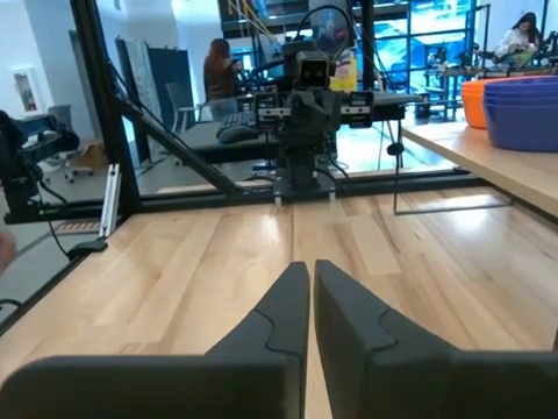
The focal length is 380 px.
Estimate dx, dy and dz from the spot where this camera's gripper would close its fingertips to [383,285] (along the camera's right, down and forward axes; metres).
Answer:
(0.112, 0.070, 0.335)

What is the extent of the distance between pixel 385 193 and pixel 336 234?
0.684 ft

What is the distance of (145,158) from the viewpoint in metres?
0.81

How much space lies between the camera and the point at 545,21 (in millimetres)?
4022

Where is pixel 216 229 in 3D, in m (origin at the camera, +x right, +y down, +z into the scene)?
(-0.107, 0.035, 0.650)

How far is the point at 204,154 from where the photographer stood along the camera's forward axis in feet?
3.57

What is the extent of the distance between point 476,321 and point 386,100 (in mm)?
820

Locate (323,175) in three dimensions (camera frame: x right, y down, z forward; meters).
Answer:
(0.092, -0.071, 0.786)

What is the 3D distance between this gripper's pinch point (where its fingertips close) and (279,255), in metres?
0.43

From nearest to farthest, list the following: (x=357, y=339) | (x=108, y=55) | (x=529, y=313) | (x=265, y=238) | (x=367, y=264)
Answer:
1. (x=357, y=339)
2. (x=529, y=313)
3. (x=367, y=264)
4. (x=265, y=238)
5. (x=108, y=55)

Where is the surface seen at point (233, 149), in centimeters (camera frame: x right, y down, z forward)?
(-13.0, -16.8, 106.8)

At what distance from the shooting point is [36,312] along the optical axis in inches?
17.89

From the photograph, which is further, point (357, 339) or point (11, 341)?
point (11, 341)

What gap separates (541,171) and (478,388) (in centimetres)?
34.6

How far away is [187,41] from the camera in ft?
14.98

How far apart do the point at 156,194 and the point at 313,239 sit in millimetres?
398

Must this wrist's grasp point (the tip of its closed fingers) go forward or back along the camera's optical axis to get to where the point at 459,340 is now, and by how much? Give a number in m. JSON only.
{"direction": "forward", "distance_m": 0.238}

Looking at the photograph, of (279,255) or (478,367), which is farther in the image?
(279,255)

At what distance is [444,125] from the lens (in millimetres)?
577

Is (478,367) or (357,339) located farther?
(357,339)

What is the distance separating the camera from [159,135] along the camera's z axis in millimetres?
723

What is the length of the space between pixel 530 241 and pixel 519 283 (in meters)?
0.12

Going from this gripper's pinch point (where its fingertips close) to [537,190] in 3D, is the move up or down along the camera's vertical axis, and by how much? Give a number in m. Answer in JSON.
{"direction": "up", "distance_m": 0.034}

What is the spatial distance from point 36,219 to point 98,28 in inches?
15.79

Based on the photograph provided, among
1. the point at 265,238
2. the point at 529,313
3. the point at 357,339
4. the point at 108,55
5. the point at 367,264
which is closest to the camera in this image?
the point at 357,339

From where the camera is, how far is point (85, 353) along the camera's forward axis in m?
0.38

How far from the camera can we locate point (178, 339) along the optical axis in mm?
385
